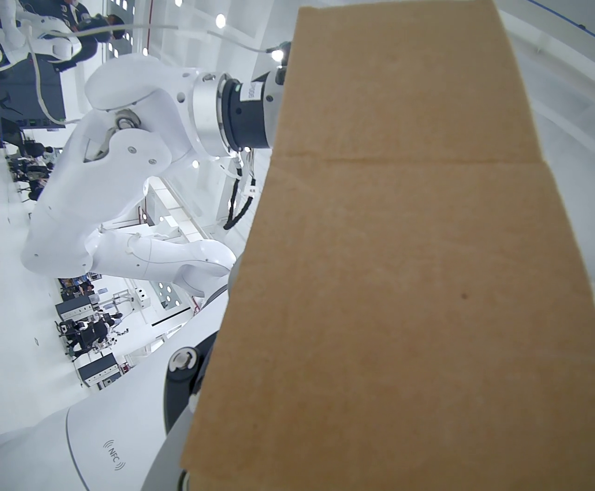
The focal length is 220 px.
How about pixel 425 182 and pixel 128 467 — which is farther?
pixel 128 467

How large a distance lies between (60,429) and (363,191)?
459 millimetres

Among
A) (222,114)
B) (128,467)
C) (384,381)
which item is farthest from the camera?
(128,467)

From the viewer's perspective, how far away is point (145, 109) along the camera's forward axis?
0.18 metres

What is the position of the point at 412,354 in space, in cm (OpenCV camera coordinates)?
(2.4, 2.0, 4.3)

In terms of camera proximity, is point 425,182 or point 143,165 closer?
point 425,182

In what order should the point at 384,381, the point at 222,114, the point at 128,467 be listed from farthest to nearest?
the point at 128,467 > the point at 222,114 > the point at 384,381

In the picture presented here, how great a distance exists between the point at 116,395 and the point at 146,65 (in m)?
0.42

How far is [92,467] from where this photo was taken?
0.24 metres

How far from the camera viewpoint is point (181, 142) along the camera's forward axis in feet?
0.66

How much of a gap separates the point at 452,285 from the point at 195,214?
633.9 cm

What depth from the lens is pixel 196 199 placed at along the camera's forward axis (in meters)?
5.75

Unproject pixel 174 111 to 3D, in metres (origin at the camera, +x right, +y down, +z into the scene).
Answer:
(-0.100, -0.120, 0.185)

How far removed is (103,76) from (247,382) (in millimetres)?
254

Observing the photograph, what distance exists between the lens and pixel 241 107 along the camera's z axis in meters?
0.18

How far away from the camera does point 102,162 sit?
0.608 ft

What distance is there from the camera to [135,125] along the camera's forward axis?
0.18 m

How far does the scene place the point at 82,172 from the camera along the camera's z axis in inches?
7.27

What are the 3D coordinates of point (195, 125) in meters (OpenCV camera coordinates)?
(-0.080, -0.107, 0.186)

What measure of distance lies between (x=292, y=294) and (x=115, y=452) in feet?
1.29

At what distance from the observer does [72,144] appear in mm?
189

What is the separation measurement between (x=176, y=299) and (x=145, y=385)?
6.22 metres

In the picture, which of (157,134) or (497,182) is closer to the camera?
(497,182)
